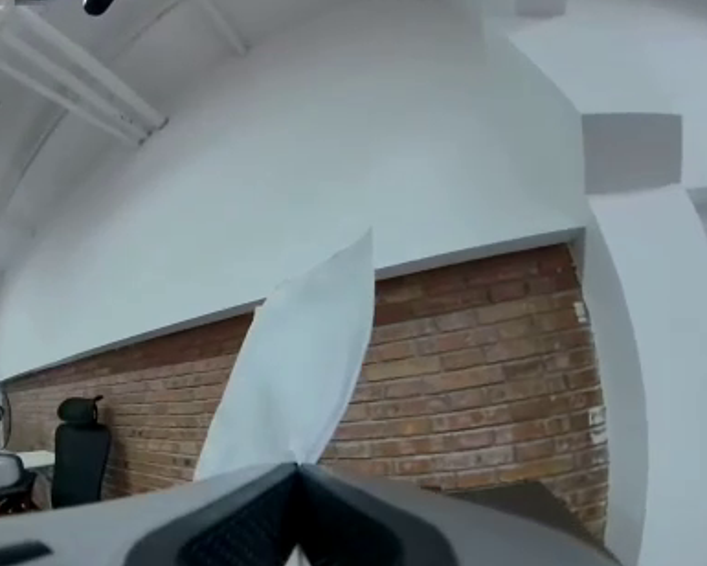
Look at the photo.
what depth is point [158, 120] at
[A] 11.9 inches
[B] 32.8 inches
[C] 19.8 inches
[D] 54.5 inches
D

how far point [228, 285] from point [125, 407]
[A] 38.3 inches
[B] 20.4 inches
A

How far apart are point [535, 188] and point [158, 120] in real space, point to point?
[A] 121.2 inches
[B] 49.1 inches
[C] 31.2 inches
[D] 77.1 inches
D

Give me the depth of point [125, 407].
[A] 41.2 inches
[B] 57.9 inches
A

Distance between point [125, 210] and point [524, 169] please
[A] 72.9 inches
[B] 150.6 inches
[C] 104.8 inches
A

